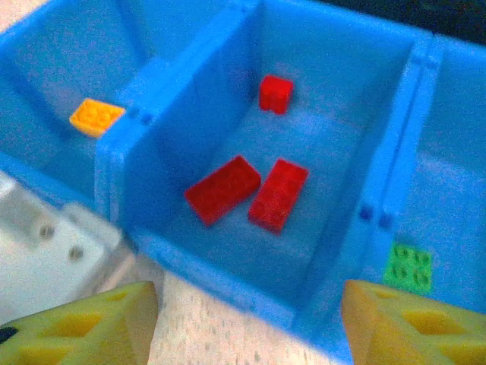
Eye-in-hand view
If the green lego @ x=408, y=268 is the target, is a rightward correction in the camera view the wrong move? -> No.
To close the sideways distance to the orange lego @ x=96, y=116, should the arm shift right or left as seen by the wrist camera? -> Left.
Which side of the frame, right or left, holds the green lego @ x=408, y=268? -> Right.
